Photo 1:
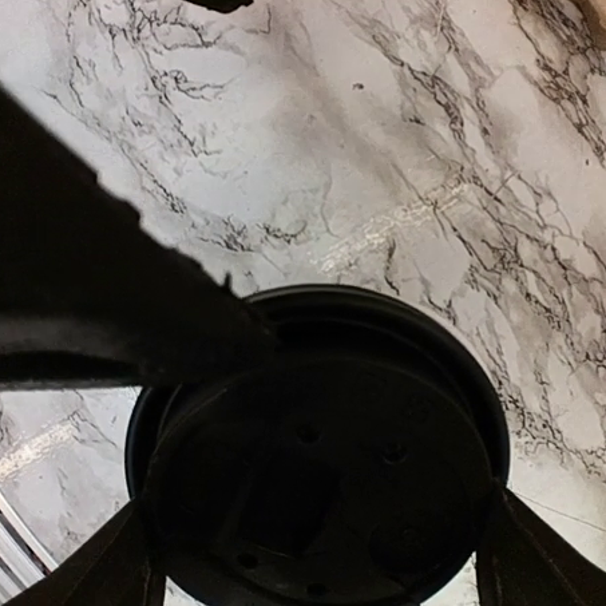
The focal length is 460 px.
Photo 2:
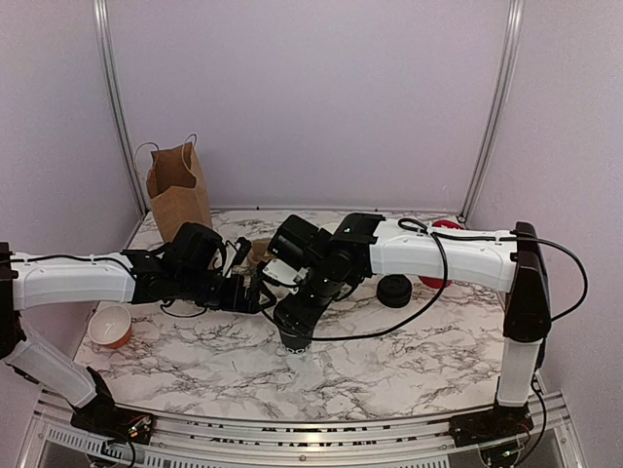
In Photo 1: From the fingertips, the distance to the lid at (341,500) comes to 0.6 inches.
